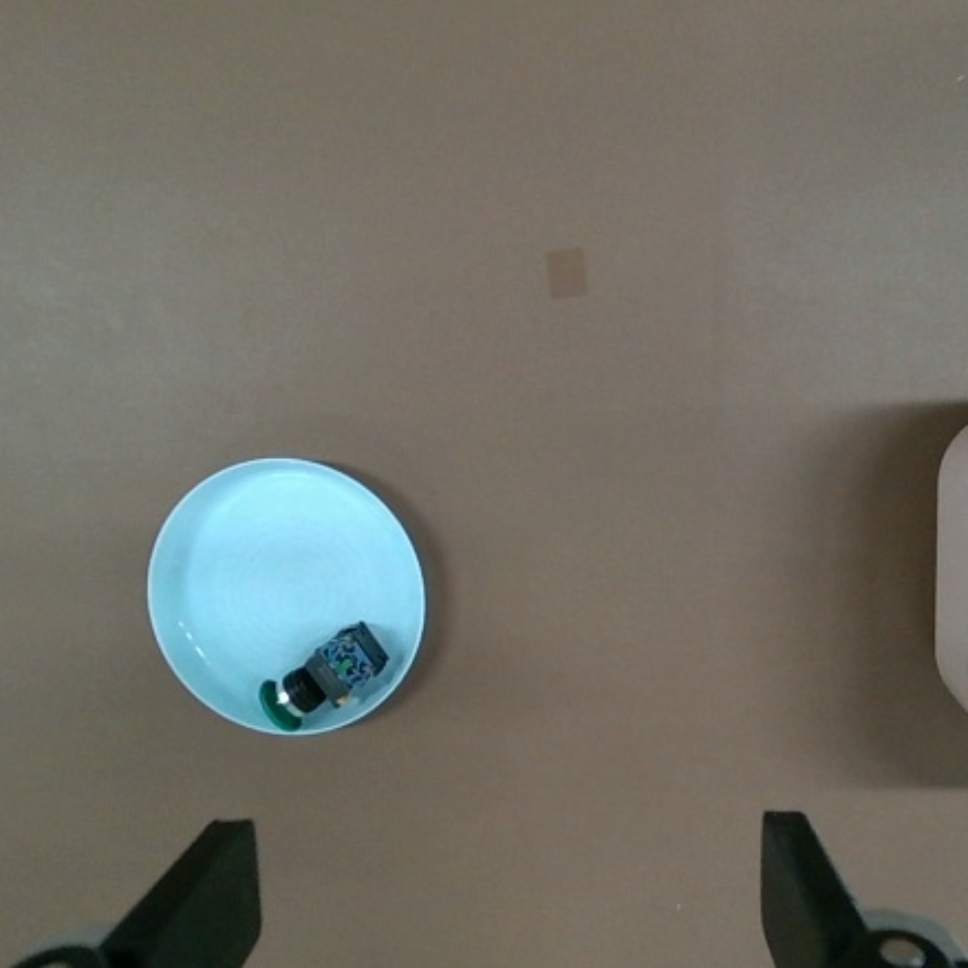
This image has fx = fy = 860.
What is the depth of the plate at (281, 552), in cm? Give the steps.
Actual span ≈ 18.5 cm
Edges: (148, 597), (424, 597)
Apparent span = 424 − 148 = 276 px
Distance = focal length × actual span / apparent span = 860 × 18.5 / 276 = 57.6 cm
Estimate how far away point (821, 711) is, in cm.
56.7
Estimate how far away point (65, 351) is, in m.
0.56
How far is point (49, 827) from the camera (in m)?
0.61
